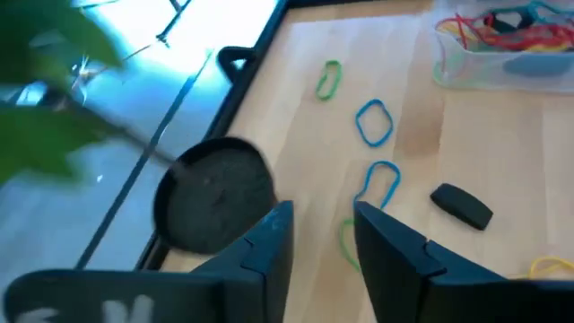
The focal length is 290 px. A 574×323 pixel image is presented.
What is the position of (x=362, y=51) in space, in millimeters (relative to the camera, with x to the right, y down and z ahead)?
(111, -171, 438)

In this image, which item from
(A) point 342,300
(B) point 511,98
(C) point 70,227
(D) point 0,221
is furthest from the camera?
(D) point 0,221

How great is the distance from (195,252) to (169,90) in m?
2.043

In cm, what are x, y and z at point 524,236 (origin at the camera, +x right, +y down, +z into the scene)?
(20.9, 6.4, 25.6)

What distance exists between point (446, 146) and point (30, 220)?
2369mm

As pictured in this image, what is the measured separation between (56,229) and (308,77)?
1.946 meters

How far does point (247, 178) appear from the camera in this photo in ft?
0.918

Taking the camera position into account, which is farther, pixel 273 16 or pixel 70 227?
pixel 70 227

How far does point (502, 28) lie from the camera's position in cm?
35.2

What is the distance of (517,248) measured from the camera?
0.253 meters

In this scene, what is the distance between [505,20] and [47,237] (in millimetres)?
2225

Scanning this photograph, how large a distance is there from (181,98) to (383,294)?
2.128m

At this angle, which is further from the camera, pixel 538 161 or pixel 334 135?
pixel 334 135

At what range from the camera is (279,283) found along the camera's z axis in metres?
0.075

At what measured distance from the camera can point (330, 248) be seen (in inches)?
11.97

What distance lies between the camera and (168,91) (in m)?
2.037

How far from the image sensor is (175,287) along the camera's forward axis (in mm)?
35

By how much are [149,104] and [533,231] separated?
2194 millimetres

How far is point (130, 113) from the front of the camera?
204.2 centimetres

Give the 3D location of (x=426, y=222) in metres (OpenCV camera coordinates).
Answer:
(0.136, 0.058, 0.288)

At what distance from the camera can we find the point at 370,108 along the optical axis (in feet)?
1.248

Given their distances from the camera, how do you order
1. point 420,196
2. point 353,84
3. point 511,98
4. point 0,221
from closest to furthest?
1. point 420,196
2. point 511,98
3. point 353,84
4. point 0,221

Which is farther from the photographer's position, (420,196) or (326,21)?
(326,21)
